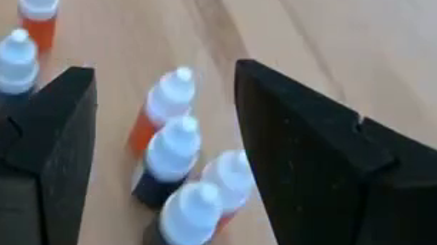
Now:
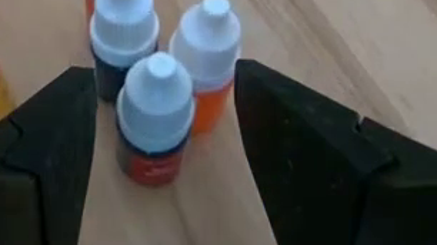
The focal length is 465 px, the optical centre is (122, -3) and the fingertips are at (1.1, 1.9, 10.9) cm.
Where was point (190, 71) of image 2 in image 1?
[218, 199]
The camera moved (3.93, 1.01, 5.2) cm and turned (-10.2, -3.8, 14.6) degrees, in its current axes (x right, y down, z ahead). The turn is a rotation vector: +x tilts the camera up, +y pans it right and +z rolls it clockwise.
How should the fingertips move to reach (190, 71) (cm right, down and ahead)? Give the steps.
Same point in image 1: (218, 199)
Lens distortion: small
Without the rotation = (218, 199) rotated by (10.2, 3.8, -14.6) degrees = (281, 78)
Shift in x = 281 - 190 = 91 px
Pixels from centre = 281 - 122 = 159 px
Depth = (focal length * move right - pixels from centre * move ahead) / shift = (465 * 3.93 - 159 * 5.2) / 91 = (1827.45 - 826.8) / 91 = 1000.65 / 91 = 11.0 cm
Right of the camera = (x - centre x) * depth / focal length = (190 - 122) * 11.0 / 465 = 1.6 cm
Down from the camera = (y - centre y) * depth / focal length = (71 - (-3)) * 11.0 / 465 = 1.8 cm
From the fingertips = (right, down, depth) - fingertips = (1.6, 1.8, 11.0) - (1.1, 1.9, 10.9) = (0.5, -0.1, 0.1) cm
Between the fingers? yes
